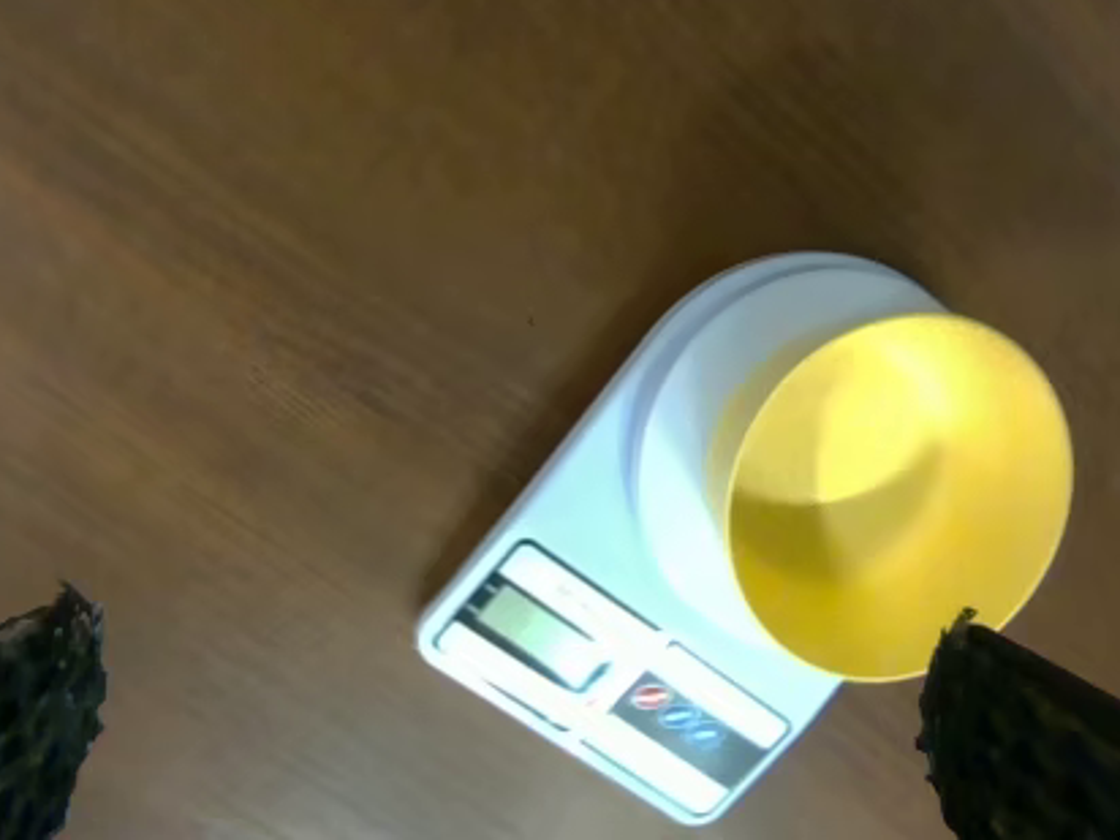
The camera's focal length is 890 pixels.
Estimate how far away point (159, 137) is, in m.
0.296
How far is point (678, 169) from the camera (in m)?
0.332
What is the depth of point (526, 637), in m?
0.330
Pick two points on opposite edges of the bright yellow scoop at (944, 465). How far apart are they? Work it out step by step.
True size ≈ 11.7 cm
Opposite edges: (741, 587), (1057, 399)
Size in pixels = sqrt((1057 - 741)^2 + (587 - 399)^2) = 368 px
